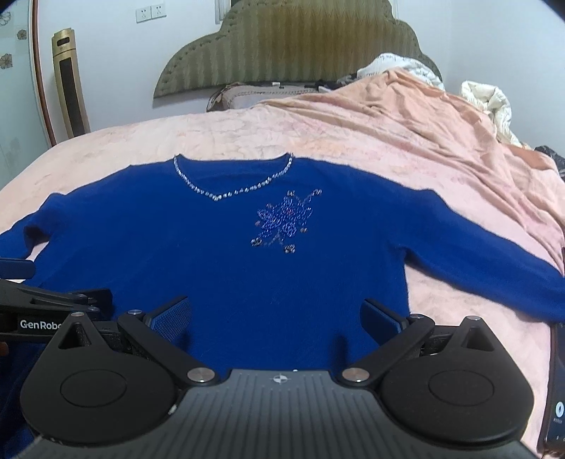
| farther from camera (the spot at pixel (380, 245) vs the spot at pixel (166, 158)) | spot at pixel (166, 158) |
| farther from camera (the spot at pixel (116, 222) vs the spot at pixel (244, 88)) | spot at pixel (244, 88) |
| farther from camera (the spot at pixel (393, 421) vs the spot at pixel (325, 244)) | spot at pixel (325, 244) |
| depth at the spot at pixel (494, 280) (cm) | 20.3 |
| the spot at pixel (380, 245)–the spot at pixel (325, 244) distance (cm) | 5.4 |
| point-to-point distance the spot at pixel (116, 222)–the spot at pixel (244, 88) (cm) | 113.7 |
